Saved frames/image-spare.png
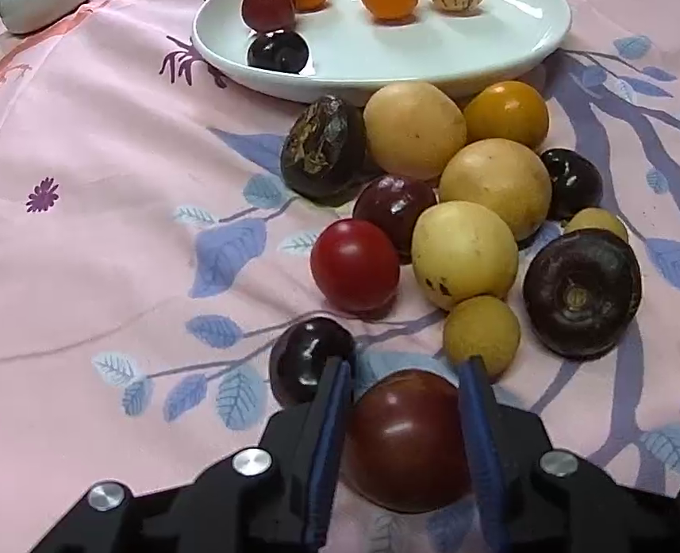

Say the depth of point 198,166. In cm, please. 23.9 cm
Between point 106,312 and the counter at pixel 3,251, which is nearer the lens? Point 106,312
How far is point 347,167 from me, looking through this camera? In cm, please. 19.7 cm
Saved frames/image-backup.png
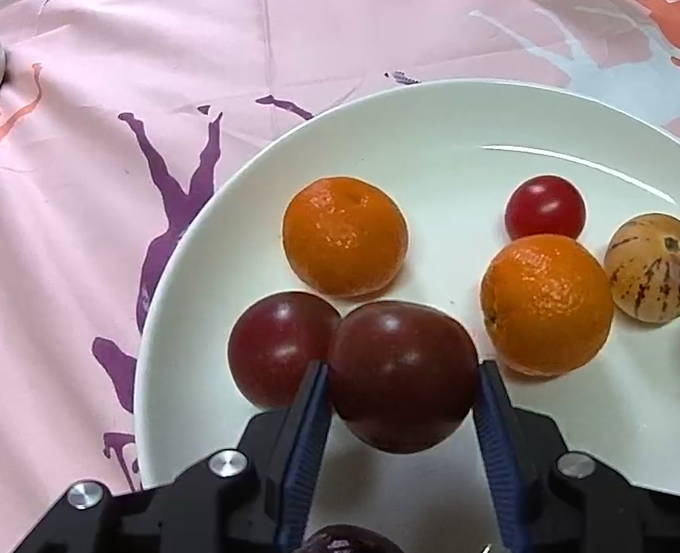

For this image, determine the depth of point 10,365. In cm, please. 19.1 cm
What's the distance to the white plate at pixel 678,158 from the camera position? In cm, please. 17.4 cm
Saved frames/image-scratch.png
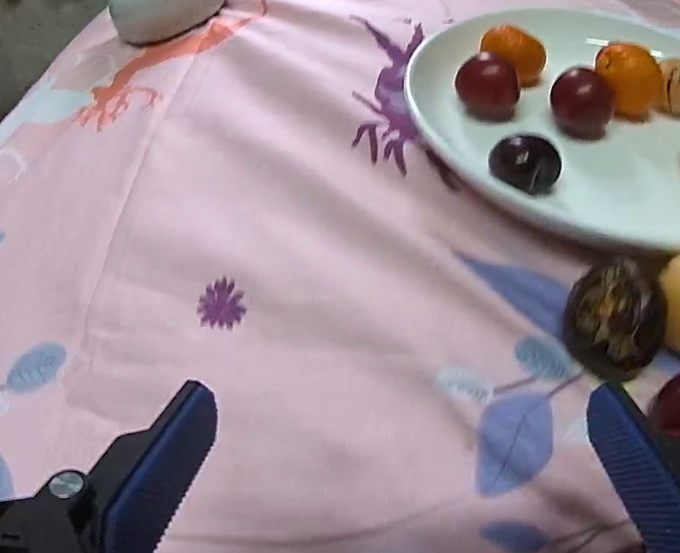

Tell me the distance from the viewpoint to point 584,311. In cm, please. 16.9 cm
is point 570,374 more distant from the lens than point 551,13 Nope
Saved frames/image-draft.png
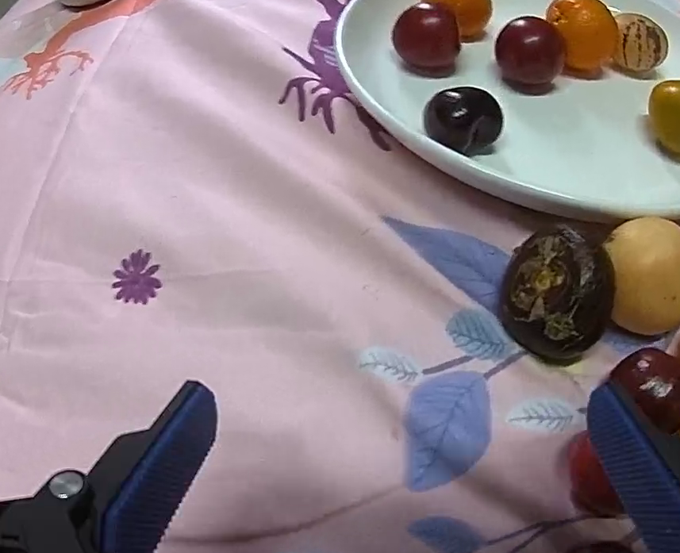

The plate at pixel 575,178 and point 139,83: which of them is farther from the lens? Point 139,83
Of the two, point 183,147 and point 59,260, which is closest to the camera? Point 59,260
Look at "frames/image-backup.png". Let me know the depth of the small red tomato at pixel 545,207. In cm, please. 16.6 cm
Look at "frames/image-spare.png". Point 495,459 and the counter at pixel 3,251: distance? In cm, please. 26.1 cm
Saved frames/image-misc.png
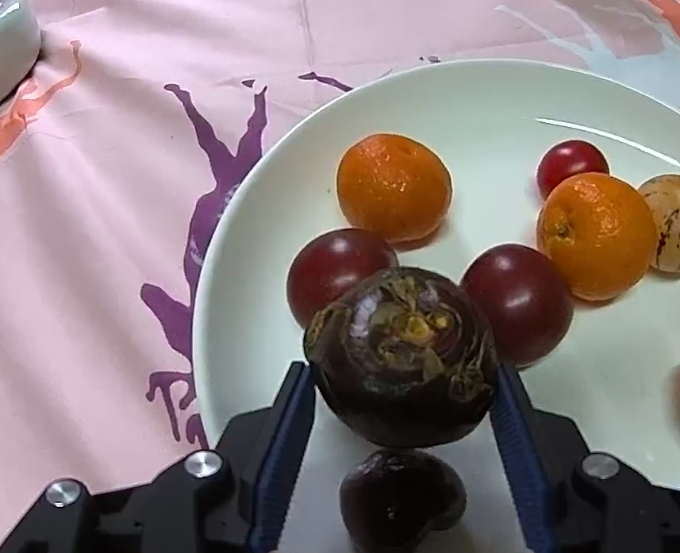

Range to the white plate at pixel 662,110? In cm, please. 19.2 cm
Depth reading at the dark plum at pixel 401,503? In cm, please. 12.1 cm
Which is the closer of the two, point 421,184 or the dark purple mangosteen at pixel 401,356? The dark purple mangosteen at pixel 401,356
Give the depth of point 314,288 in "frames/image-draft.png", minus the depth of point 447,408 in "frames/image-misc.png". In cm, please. 9.0 cm
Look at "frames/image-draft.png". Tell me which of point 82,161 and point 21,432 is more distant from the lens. Point 82,161
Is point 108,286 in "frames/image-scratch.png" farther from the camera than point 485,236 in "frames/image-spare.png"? Yep
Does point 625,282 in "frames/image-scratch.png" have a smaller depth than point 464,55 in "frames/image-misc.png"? Yep
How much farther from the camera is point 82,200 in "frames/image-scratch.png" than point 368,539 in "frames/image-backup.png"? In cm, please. 17.4 cm
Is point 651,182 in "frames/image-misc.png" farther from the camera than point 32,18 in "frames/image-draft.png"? Nope
